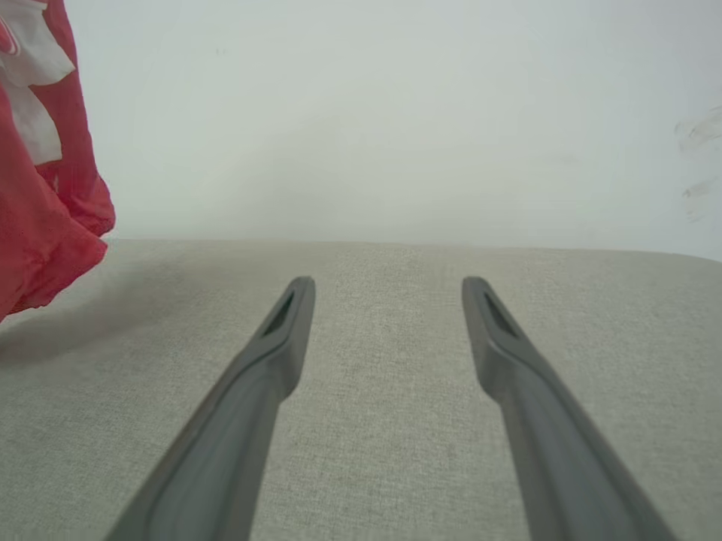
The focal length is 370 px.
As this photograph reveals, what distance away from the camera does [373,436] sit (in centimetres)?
24.7

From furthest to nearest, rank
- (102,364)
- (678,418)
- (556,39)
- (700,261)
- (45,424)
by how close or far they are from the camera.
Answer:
(556,39)
(700,261)
(102,364)
(45,424)
(678,418)

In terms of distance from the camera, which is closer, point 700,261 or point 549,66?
point 700,261

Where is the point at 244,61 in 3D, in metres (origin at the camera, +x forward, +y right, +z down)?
(0.577, -0.183, -0.331)

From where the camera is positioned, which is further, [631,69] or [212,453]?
[631,69]

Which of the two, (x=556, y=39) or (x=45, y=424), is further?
(x=556, y=39)

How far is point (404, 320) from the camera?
1.118 feet

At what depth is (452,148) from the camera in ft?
1.888

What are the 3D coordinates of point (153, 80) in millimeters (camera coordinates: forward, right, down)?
(627, -353, -323)

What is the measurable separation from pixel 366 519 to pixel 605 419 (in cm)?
17.2

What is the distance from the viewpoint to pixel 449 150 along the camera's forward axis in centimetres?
57.8

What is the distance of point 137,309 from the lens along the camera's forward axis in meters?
0.403

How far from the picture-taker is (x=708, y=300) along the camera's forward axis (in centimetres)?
33.9

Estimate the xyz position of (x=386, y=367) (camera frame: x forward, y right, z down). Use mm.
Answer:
(295, 20, 77)

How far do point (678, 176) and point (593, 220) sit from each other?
132 millimetres

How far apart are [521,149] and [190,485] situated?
609mm

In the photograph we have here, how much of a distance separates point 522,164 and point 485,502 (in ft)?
1.649

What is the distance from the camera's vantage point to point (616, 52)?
1.514 ft

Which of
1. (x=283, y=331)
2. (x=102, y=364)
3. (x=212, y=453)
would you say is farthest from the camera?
(x=102, y=364)

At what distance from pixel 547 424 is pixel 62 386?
38.7cm

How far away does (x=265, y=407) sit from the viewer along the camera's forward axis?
0.075 metres

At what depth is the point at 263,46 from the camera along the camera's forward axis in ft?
1.839

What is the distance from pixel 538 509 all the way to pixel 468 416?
8.10 inches
